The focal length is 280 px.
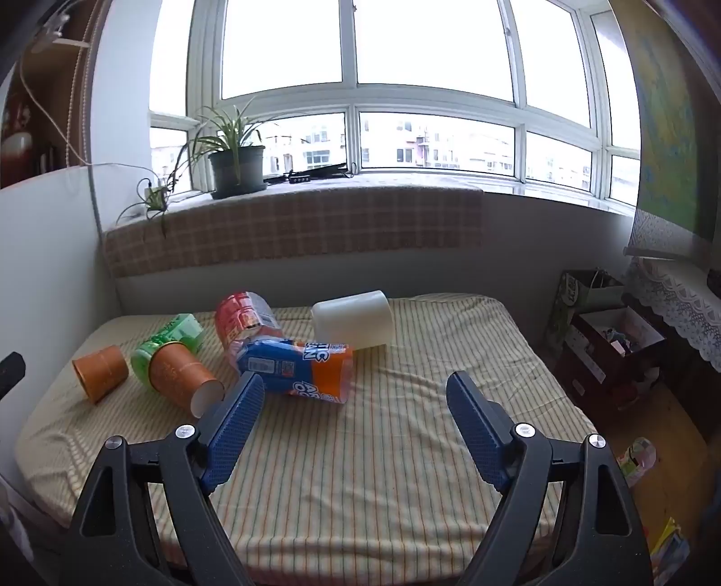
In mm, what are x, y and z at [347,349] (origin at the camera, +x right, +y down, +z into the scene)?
(-8, 49, 273)

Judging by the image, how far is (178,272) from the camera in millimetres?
543

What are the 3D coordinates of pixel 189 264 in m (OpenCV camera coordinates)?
(-0.371, -0.079, 0.537)

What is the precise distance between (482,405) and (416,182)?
564mm

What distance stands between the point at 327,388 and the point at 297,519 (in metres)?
0.130

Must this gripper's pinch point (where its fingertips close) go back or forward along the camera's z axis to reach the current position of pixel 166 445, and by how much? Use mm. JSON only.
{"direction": "back", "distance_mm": 69}

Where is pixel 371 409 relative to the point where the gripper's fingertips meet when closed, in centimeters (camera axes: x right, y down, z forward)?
(1.6, 7.9, 14.9)

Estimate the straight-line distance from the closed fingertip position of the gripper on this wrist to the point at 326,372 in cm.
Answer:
13.7

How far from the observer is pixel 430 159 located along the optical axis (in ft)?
3.859

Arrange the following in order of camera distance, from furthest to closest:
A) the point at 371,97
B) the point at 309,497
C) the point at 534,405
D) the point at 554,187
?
1. the point at 554,187
2. the point at 371,97
3. the point at 534,405
4. the point at 309,497

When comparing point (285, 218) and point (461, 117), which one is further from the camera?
point (461, 117)

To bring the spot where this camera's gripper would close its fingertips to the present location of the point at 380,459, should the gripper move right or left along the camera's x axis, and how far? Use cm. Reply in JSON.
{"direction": "right", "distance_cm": 2.2}

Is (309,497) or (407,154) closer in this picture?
(309,497)

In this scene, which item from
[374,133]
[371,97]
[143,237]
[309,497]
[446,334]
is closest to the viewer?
[309,497]

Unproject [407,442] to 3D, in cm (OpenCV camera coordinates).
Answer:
(5.0, 13.6, 23.7)

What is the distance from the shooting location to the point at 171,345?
27.7 cm

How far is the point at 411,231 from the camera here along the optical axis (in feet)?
1.758

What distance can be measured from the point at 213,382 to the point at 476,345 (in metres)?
0.332

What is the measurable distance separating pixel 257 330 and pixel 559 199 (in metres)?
0.714

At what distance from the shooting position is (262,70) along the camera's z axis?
0.897 m

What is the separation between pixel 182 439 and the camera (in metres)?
0.064

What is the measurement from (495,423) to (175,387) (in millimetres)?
292

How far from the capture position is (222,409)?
0.272 ft

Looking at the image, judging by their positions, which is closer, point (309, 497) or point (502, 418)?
point (502, 418)

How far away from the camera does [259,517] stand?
0.167 metres

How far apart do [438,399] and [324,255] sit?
1.208 feet

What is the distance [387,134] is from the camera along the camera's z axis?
111.4cm
